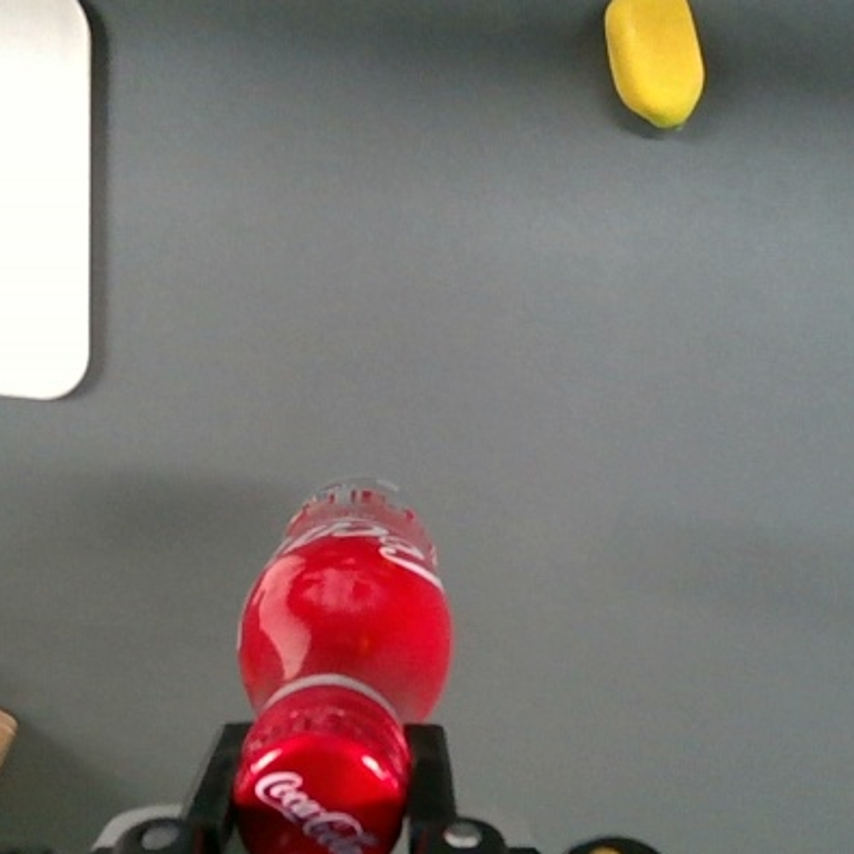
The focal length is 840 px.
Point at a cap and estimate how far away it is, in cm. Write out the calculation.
Pixel: (323, 781)
Endpoints: (239, 762), (405, 803)
Span in pixels = √((405 − 239)² + (803 − 762)²) = 171 px
Actual span ≈ 2.6 cm
Distance from the camera = focal length × actual span ÷ span in pixels = 840 × 2.6 ÷ 171 = 12.8 cm
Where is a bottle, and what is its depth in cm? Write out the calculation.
Pixel: (347, 612)
Endpoints: (242, 679), (443, 685)
Span in pixels = √((443 − 242)² + (685 − 679)²) = 201 px
Actual span ≈ 4.5 cm
Distance from the camera = focal length × actual span ÷ span in pixels = 840 × 4.5 ÷ 201 = 18.8 cm
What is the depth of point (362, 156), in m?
0.530
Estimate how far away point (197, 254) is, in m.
0.548
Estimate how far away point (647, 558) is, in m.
0.592
